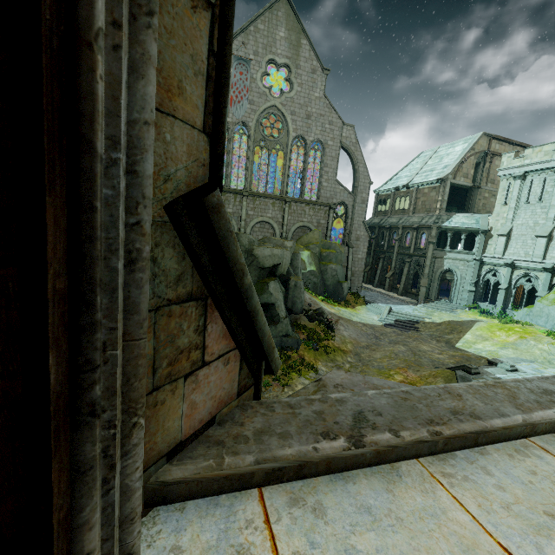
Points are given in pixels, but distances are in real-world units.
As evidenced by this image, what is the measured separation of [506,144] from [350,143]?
19527 millimetres

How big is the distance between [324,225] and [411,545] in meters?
33.5

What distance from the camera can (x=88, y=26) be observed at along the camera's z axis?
52 centimetres

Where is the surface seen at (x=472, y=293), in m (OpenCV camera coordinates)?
(21.40, 1.76, 30.50)

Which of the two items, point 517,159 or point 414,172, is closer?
point 517,159

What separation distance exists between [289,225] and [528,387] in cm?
3025

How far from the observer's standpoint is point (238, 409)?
7.34 feet

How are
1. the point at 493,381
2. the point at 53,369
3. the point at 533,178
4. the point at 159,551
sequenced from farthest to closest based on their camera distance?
the point at 533,178 → the point at 493,381 → the point at 159,551 → the point at 53,369

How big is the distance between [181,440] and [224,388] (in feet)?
1.43

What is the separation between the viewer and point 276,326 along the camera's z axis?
17406 mm

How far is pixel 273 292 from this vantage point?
1773cm

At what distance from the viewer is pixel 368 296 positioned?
115 feet

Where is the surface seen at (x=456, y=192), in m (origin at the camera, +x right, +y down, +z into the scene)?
(30.51, -14.55, 47.28)

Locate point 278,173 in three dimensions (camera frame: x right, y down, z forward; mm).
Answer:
(248, -19946, 52969)

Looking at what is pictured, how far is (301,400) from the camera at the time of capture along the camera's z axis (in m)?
2.46

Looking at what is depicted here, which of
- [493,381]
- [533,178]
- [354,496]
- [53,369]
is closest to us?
[53,369]

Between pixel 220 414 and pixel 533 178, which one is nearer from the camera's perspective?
pixel 220 414

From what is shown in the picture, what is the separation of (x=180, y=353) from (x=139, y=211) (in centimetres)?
109

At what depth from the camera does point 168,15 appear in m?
1.22

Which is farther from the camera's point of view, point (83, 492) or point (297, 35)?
point (297, 35)

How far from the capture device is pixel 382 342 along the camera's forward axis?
895 inches

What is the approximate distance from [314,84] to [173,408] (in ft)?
121

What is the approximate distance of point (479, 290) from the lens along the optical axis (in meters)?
30.6
